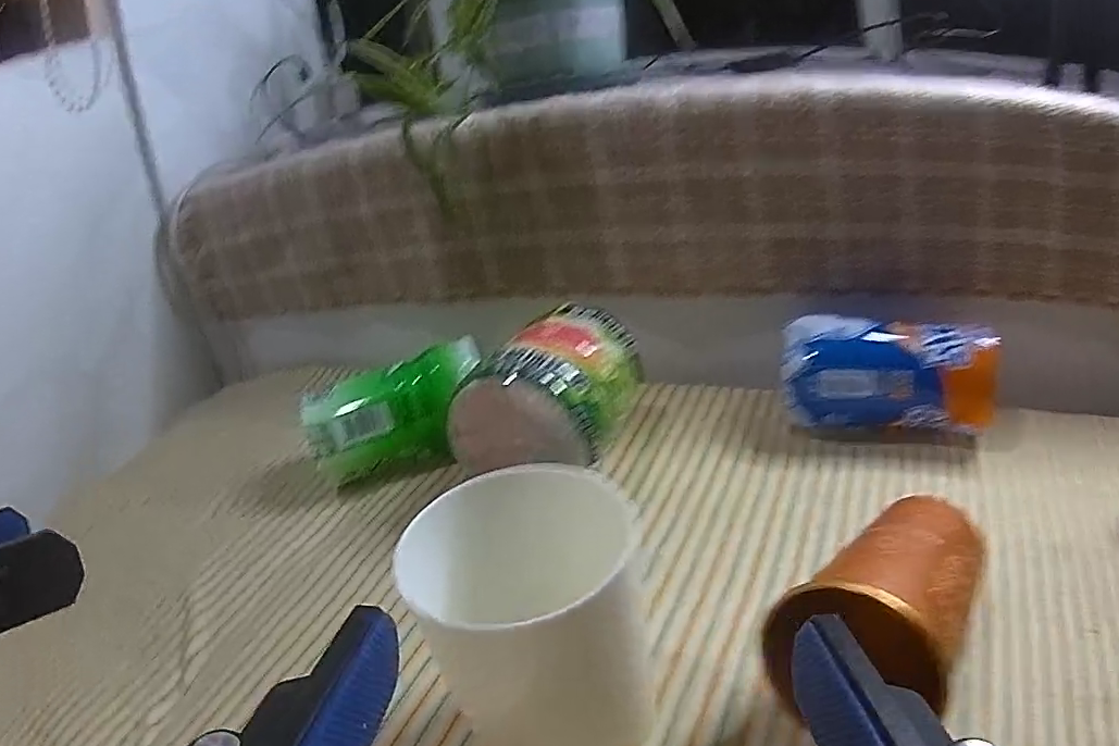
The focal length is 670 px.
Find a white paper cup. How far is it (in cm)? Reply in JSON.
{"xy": [520, 567], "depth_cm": 23.6}
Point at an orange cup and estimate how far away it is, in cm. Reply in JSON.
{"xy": [900, 582], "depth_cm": 19.4}
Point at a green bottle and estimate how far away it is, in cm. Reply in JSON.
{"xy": [381, 420], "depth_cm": 38.8}
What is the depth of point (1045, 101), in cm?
29.1
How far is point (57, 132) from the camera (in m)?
0.41
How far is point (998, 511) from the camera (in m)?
0.30
